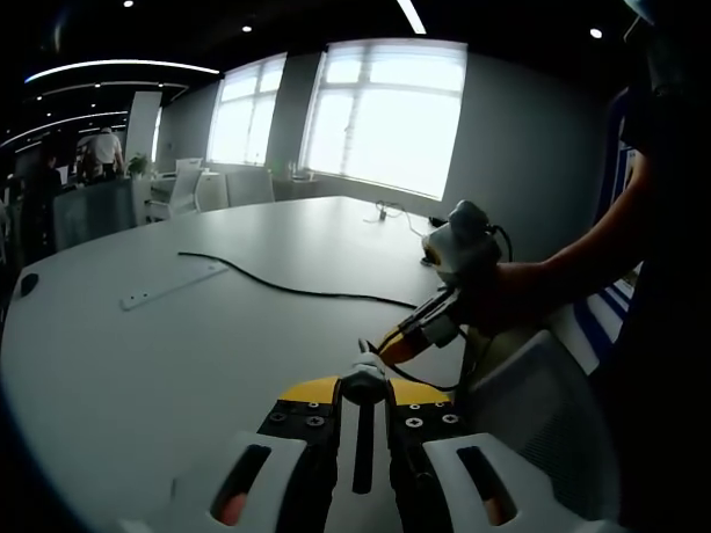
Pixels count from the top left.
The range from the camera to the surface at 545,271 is 21.8 centimeters.
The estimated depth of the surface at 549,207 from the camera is 162.3 centimeters.
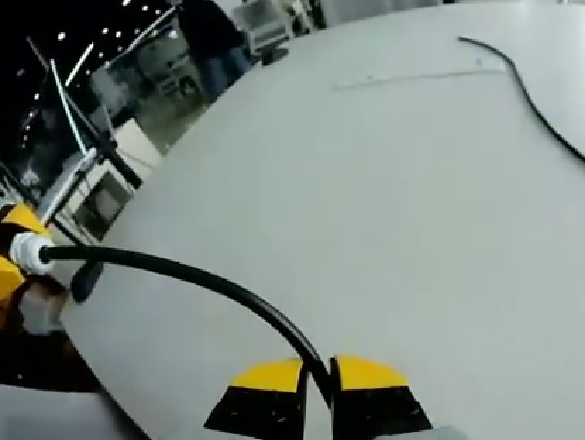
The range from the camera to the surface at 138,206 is 57.2 centimeters.
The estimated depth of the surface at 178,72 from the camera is 405.6 centimeters.
